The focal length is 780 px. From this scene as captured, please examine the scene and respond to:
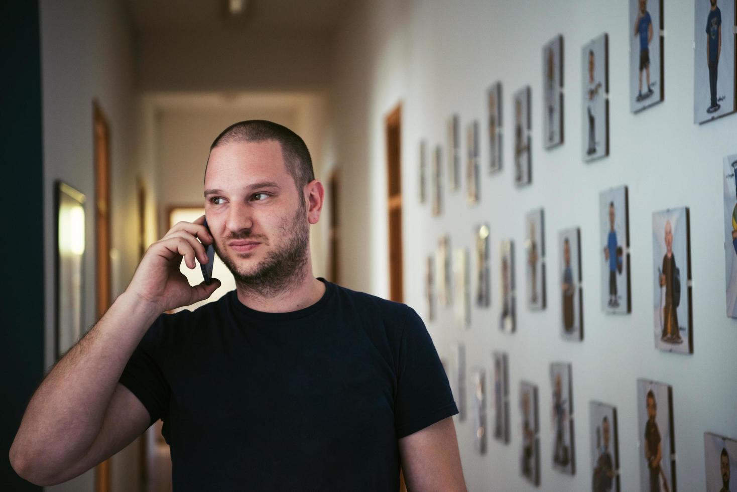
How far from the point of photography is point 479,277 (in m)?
3.94

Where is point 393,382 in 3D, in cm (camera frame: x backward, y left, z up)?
(-161, -5, -28)

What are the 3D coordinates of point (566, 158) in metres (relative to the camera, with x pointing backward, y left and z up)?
(-2.84, -0.72, 0.32)

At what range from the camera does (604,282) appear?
248 centimetres

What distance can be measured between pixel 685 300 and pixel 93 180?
4.15 metres

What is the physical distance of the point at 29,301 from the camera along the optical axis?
3.30 m

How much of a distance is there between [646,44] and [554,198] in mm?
869

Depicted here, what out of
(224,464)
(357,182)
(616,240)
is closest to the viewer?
(224,464)

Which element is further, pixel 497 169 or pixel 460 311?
pixel 460 311

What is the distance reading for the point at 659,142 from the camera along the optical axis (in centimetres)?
214

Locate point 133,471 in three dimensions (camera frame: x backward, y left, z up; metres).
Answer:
(-7.73, 2.32, -2.23)

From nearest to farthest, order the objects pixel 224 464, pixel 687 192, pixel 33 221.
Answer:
pixel 224 464
pixel 687 192
pixel 33 221

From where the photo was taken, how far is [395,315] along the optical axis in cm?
167

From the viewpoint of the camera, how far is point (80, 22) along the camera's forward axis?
15.8 ft

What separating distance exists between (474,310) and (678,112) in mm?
2171

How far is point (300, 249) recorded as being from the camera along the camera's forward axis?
1666mm

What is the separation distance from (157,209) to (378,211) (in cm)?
647

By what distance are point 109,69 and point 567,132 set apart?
4.72 metres

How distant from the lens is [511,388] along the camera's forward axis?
3.48 metres

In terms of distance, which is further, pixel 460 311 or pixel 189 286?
pixel 460 311

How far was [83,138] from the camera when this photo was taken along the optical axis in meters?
4.69

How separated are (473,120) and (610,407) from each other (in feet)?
6.33

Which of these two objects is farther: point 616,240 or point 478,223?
point 478,223
